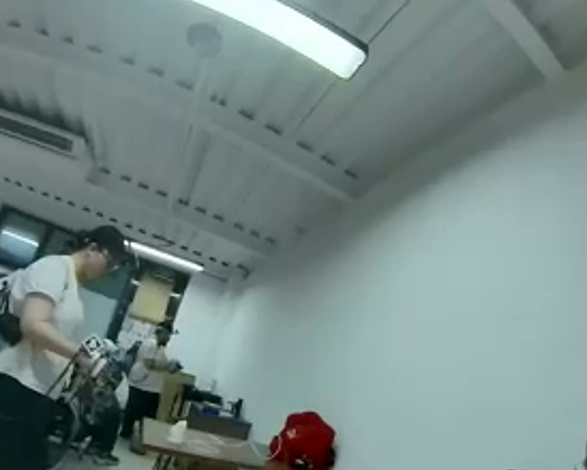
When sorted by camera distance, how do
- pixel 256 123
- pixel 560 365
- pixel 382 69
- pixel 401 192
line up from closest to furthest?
pixel 560 365
pixel 382 69
pixel 401 192
pixel 256 123

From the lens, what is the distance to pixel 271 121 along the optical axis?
2.572m

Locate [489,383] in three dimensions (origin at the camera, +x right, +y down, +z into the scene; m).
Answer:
(0.725, 0.511, 0.980)

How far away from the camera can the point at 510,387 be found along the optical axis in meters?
0.897

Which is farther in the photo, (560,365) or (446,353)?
(446,353)

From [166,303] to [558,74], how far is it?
4.747 metres

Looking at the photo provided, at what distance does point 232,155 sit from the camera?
3.055m

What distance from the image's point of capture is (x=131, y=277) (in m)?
4.433

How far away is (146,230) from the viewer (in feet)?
14.922

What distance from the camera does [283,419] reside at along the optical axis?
2184mm

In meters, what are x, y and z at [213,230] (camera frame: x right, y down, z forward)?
(-1.021, -0.072, 4.145)

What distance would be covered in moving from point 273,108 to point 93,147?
2.220m

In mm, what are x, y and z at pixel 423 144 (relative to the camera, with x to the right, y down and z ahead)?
(900, -663, 2242)

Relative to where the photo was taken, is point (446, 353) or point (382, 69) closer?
point (446, 353)

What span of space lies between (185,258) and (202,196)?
1219 mm

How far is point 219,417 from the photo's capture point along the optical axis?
2530 mm

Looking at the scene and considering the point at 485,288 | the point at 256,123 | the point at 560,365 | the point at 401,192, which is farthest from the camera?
the point at 256,123

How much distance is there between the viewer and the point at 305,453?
1.406m

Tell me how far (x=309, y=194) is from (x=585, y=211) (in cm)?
250.5

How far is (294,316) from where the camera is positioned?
289.0cm

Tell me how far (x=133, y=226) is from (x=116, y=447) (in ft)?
9.702

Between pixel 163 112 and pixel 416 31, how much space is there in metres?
2.039

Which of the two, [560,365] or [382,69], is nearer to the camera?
[560,365]
